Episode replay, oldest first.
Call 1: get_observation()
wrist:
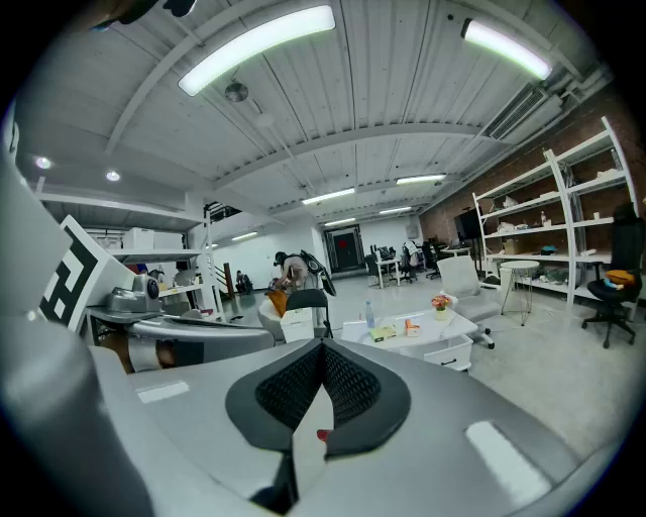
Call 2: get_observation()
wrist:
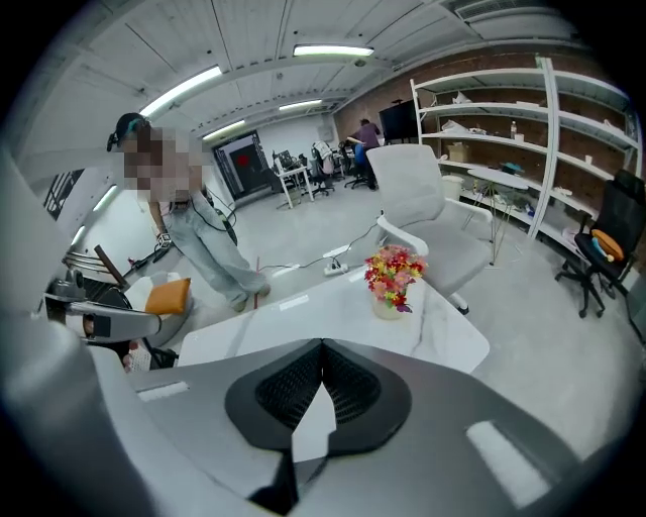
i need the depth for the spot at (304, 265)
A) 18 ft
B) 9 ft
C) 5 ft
C) 5 ft
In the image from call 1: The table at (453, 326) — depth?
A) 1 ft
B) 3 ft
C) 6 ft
B) 3 ft
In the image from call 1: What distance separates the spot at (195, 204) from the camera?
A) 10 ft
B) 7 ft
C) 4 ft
B) 7 ft
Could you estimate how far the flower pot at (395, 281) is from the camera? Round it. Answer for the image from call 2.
1 ft
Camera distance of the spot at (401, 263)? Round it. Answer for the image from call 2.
1 ft
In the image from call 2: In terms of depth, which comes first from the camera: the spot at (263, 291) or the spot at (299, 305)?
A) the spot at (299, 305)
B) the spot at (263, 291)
A) the spot at (299, 305)
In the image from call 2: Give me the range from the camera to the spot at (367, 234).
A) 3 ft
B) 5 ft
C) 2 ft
B) 5 ft
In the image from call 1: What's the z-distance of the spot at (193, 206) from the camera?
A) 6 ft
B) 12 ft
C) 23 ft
A) 6 ft
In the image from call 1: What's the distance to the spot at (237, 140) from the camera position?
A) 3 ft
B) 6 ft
B) 6 ft
